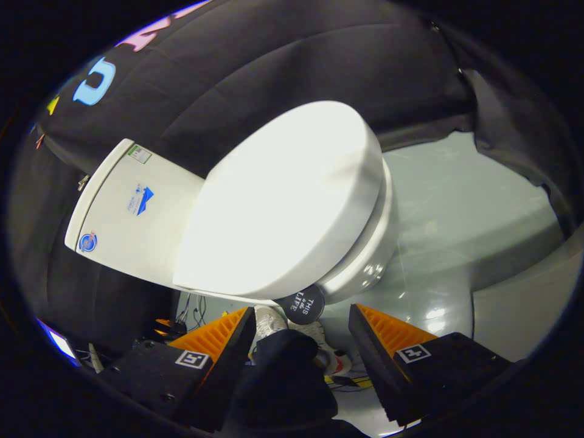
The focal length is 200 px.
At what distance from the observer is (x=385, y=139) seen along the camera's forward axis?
0.547 metres

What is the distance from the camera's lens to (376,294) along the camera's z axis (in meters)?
0.352

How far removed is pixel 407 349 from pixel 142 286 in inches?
53.41

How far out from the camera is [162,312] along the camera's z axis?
0.940 meters

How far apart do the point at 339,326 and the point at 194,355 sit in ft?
1.247

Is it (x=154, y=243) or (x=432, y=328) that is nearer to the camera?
(x=432, y=328)

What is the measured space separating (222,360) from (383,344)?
8.2 centimetres

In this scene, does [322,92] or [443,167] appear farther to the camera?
[322,92]

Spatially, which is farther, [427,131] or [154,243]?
[427,131]

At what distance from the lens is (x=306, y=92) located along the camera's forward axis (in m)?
0.475

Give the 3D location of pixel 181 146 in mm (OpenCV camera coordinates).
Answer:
(-445, -338, 665)

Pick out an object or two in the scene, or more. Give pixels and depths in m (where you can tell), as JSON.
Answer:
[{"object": "cistern", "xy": [138, 213], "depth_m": 0.363}, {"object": "bowl", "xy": [369, 262]}, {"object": "light shoe", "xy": [326, 352]}, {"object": "small round black tag", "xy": [303, 302]}]

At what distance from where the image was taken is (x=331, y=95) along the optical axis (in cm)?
47.6

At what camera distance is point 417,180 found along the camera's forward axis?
0.408 metres

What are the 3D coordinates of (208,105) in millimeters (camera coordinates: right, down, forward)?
(-276, -428, 511)

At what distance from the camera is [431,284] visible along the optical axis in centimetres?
28.9

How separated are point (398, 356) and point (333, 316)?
0.366 meters

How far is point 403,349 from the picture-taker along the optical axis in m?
0.060
